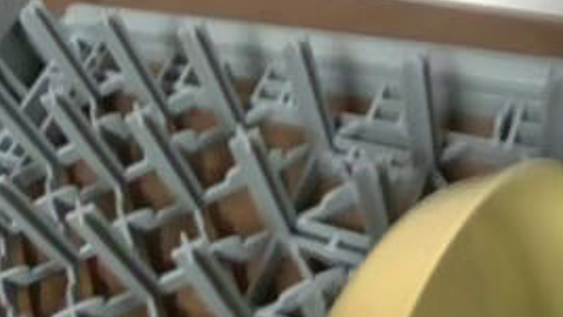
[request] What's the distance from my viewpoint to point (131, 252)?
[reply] 311 mm or so.
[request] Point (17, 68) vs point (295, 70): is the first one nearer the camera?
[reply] no
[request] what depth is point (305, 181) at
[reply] Roughly 347 mm.
